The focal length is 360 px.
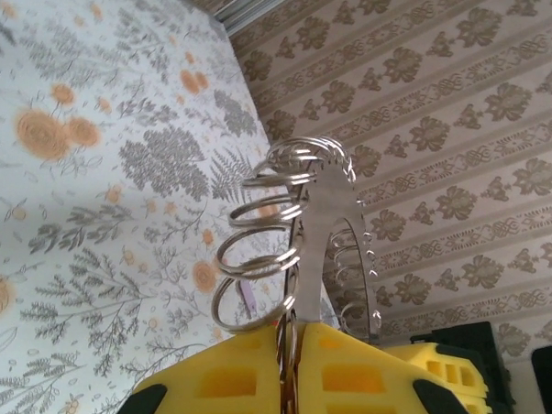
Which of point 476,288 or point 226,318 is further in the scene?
point 476,288

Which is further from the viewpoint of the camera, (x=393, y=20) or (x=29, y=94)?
(x=393, y=20)

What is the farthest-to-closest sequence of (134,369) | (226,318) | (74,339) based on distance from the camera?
(226,318), (134,369), (74,339)

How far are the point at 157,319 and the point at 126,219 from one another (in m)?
0.103

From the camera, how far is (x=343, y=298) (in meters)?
0.790

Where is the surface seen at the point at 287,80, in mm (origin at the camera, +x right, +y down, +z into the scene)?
(25, -273, 771)

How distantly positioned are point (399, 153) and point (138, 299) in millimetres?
556

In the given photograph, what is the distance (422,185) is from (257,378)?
2.279 feet

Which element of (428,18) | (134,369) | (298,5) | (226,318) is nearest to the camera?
(134,369)

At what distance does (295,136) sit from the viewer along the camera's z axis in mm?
780

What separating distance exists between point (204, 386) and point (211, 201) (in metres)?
0.433

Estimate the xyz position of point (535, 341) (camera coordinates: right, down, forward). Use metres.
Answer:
(0.488, 0.253, 0.655)

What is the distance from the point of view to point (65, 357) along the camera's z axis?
0.263 metres

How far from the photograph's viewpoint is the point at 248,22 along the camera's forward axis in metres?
0.785

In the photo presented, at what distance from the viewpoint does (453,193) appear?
0.673 meters

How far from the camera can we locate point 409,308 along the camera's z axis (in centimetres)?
73.6

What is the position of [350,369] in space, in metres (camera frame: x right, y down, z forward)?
(0.015, 0.033, 0.071)

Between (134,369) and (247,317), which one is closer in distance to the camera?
(134,369)

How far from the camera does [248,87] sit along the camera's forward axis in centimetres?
81.0

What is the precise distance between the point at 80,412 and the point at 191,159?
316mm

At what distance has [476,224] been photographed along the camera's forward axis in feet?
2.183

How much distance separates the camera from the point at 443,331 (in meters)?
0.255

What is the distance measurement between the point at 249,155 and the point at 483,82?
439 mm
